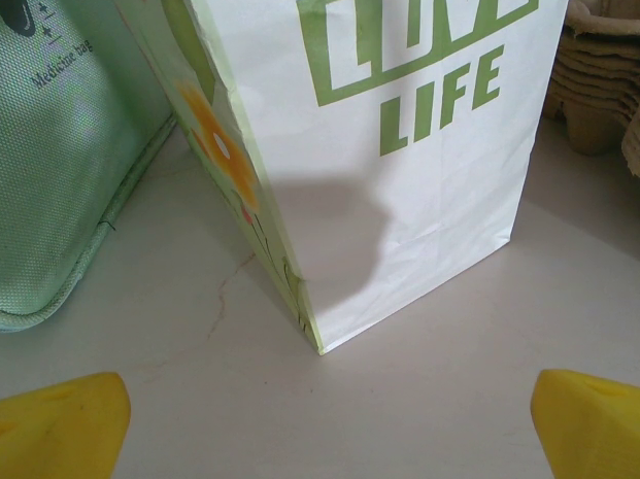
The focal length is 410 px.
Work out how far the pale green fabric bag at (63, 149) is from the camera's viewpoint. 0.217 meters
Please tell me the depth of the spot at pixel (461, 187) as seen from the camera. 0.143 meters
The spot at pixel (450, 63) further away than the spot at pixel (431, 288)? No
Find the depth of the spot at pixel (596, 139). 0.221 meters
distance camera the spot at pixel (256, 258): 0.222 meters
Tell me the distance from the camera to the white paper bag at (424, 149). 0.121 meters
